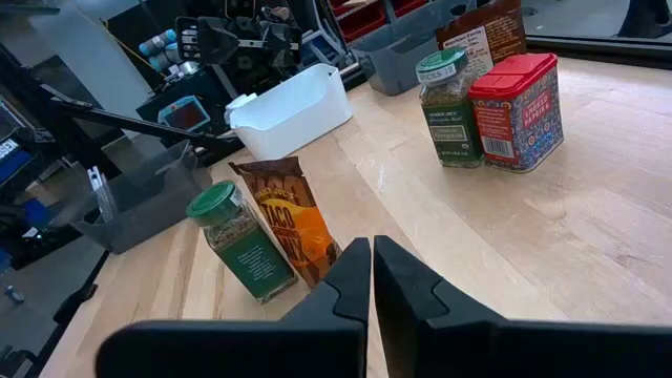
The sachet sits 15 centimeters from the gripper's fingertips.
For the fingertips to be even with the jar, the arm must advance 15 centimeters.
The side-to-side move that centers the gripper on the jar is 9 centimeters to the left.
